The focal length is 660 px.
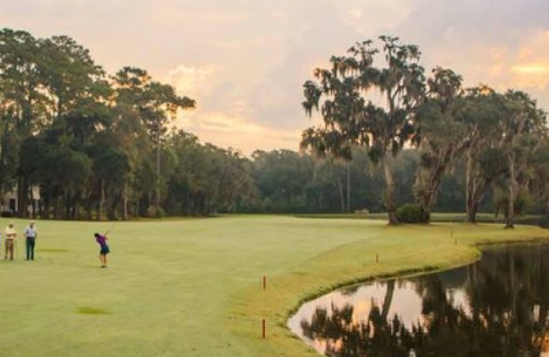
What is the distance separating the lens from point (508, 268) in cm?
4131

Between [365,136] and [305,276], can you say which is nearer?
[305,276]

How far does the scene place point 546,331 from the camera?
2271cm

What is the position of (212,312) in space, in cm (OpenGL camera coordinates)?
(-183, -386, -1924)

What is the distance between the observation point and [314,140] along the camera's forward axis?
241 feet

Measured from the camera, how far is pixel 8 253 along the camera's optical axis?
31.3 metres

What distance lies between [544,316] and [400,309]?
507cm

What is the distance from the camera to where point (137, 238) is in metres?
46.2

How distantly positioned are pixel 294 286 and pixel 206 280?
398cm

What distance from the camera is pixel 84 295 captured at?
20383mm

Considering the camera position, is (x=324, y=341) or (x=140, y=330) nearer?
(x=140, y=330)

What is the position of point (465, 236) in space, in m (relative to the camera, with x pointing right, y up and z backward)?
(16.55, -5.05, -60.11)

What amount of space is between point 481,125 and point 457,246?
2549 cm

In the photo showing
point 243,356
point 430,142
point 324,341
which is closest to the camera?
point 243,356

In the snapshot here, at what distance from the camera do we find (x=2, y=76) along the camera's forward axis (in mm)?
74696

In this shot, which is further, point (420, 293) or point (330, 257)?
point (330, 257)

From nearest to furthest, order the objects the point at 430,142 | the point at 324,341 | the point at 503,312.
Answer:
the point at 324,341 → the point at 503,312 → the point at 430,142

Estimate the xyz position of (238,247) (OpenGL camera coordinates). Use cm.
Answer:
(-226, -420, -4048)

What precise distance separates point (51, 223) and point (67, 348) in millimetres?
52291

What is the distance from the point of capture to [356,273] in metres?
33.2

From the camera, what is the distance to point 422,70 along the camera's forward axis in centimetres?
7209

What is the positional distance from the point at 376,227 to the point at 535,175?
69.1ft

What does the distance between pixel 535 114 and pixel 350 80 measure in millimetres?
20642
